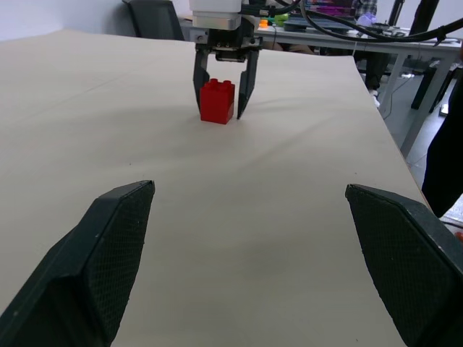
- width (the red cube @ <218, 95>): 0.04 m
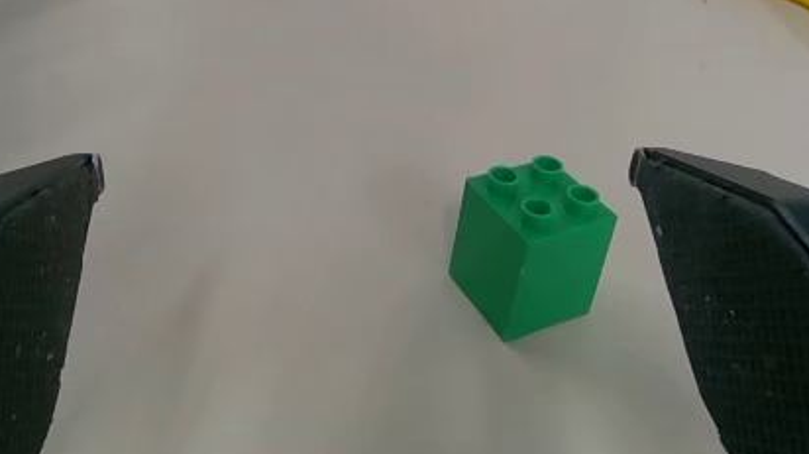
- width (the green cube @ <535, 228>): 0.04 m
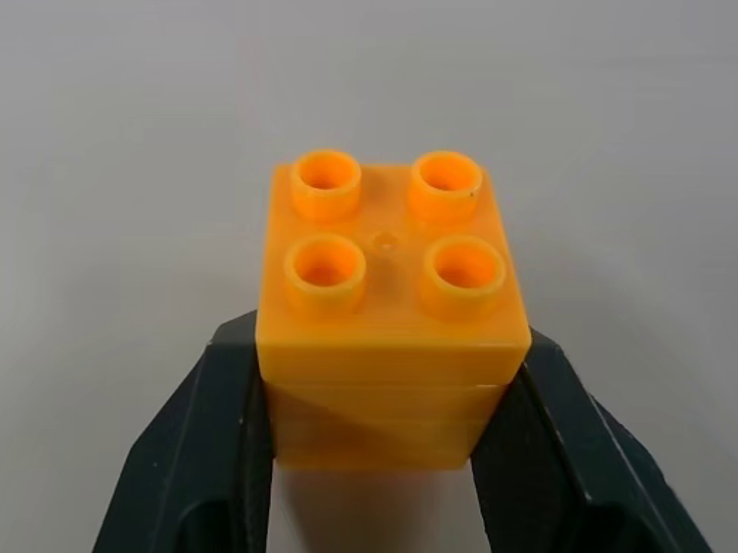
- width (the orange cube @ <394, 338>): 0.03 m
